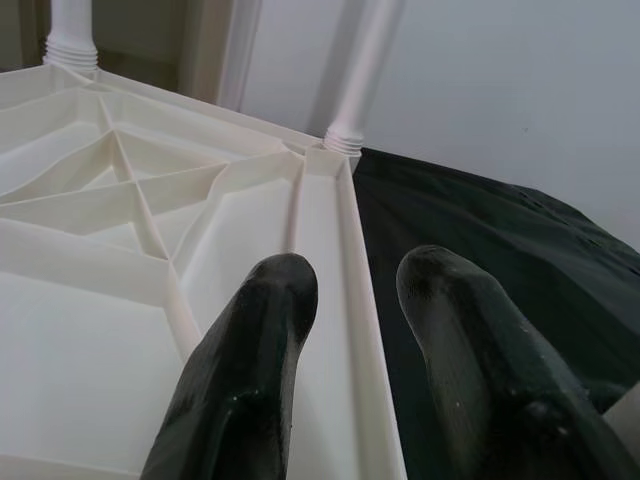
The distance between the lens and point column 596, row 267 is 529 millimetres.
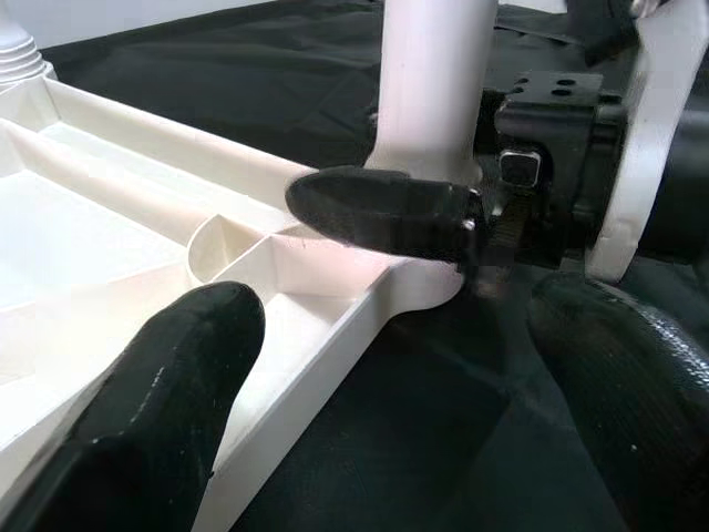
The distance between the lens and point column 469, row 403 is 163 millimetres.
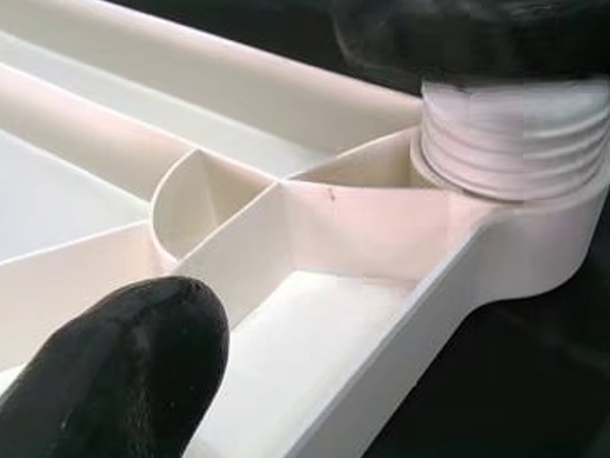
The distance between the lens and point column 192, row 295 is 90 millimetres.
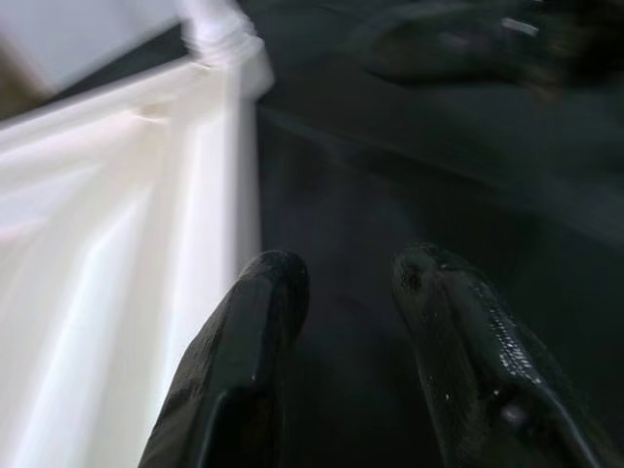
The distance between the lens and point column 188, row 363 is 64 millimetres.
